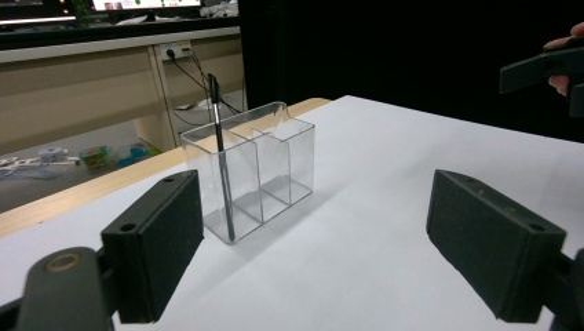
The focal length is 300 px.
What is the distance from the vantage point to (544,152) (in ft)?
1.428

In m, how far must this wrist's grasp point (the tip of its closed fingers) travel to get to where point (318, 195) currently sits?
0.248

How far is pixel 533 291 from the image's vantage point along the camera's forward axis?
2.55 inches

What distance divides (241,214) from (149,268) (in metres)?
0.221

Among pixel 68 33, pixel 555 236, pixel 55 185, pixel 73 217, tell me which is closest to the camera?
pixel 555 236

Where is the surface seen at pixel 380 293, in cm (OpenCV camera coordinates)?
(7.1, 10.2, 23.9)

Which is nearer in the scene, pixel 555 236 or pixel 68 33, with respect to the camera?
pixel 555 236

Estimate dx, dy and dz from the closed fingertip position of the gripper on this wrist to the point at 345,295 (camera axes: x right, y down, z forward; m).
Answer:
(0.033, 0.096, 0.124)

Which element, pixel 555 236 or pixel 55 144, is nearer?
pixel 555 236

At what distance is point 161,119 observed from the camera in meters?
1.696

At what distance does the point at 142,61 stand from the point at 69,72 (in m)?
0.312

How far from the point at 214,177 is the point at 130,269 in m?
0.191

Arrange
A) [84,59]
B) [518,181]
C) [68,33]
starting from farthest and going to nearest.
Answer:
[84,59]
[68,33]
[518,181]

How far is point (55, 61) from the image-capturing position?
1.234 meters

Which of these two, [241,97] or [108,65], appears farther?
[241,97]

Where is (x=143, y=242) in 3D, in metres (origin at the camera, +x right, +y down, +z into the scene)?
(-0.031, 0.016, 0.063)

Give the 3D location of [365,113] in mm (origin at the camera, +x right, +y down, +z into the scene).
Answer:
(146, -103, 594)

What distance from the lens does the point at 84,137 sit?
2157 mm

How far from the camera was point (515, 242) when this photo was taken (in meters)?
0.064

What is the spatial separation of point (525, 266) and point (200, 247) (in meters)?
0.270

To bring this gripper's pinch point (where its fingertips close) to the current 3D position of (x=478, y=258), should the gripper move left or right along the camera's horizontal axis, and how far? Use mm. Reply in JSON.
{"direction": "right", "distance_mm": 38}

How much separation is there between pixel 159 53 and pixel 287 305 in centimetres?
157.4

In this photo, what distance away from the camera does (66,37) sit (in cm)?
88.8

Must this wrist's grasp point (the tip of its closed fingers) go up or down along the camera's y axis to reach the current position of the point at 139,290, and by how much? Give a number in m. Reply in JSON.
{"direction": "down", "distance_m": 0.020}

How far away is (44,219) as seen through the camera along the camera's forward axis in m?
0.360

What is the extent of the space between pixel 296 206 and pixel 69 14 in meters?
1.892

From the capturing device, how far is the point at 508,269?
66 millimetres
